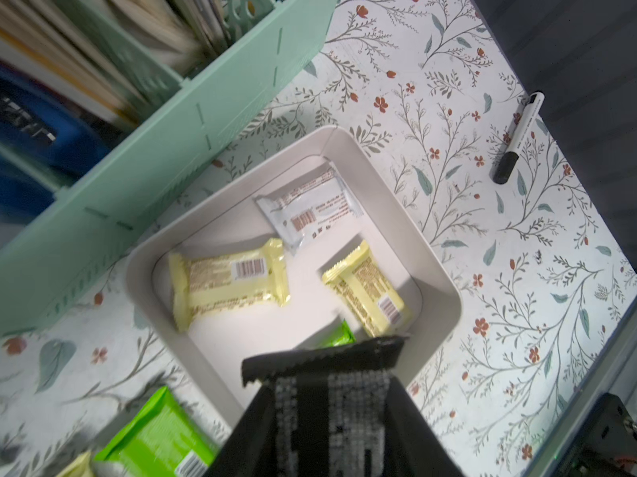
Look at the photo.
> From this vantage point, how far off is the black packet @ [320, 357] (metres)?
It's about 0.083 metres away.
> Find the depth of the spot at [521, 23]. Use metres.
It's 0.370 metres away.
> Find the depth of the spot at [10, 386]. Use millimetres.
Looks like 183 millimetres.
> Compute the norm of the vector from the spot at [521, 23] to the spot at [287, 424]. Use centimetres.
Estimated: 53.6 centimetres.
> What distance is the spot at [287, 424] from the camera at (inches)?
The depth is 2.9 inches.
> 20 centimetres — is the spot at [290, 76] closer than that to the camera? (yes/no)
No
